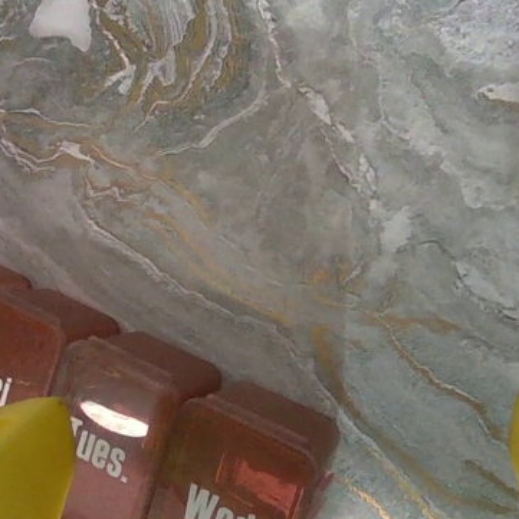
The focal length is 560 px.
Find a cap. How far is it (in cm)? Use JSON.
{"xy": [249, 452], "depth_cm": 10.0}
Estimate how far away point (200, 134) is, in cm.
13.4
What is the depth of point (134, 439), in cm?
10.7
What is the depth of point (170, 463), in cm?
10.5
